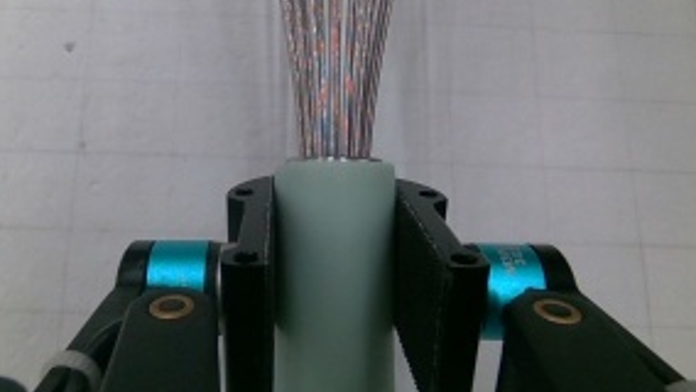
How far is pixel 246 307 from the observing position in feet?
0.219

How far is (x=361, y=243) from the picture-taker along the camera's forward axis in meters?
0.083

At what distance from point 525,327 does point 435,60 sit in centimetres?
9.6

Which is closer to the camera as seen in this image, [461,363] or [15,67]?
[461,363]

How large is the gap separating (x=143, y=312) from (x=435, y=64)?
110 millimetres

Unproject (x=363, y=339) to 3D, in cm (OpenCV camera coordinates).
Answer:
(0.2, 2.2, 8.3)

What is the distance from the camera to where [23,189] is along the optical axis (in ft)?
0.401

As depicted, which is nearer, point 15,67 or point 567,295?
point 567,295

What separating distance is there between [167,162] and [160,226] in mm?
16

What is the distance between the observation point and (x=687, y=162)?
0.153 metres

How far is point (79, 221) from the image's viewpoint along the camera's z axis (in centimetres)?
12.3

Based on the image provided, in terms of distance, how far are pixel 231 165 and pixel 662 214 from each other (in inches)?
4.43

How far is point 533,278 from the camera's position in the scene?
76 mm

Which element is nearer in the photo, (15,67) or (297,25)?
(297,25)

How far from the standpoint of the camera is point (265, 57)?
0.139 meters

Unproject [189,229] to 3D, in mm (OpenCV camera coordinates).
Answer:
(-39, 8, 127)

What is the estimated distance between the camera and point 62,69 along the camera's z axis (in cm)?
13.0

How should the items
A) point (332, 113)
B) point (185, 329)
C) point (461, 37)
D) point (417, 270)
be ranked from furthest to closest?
point (461, 37), point (332, 113), point (417, 270), point (185, 329)

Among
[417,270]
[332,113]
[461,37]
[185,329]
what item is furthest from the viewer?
[461,37]

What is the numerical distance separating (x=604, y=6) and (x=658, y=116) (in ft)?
0.112

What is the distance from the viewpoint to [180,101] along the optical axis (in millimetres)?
133

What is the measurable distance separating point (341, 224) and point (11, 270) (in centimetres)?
8.9

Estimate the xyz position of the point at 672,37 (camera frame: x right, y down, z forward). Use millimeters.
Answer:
(90, -44, 161)
